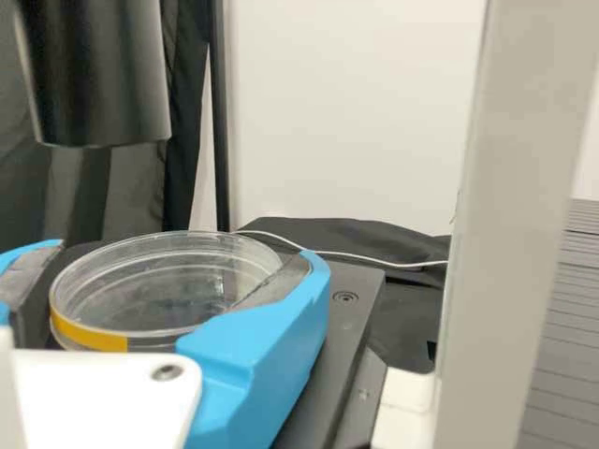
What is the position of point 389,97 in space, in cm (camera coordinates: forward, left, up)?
(79.1, -16.9, 23.6)

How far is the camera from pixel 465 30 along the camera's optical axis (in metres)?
0.70

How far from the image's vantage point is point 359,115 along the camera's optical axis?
82.9 cm

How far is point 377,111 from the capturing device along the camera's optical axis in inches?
31.93

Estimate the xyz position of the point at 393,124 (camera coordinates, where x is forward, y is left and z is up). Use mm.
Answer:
(809, -180, 189)

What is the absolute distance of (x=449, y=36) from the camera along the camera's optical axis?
2.342 feet

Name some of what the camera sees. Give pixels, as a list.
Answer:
- dark stage (348,324)
- black tube (98,76)
- dish (154,305)

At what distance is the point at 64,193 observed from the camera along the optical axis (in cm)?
90.6

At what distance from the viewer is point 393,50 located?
0.76 metres

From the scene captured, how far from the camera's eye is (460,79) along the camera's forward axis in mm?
733

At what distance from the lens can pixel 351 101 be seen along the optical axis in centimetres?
82.5
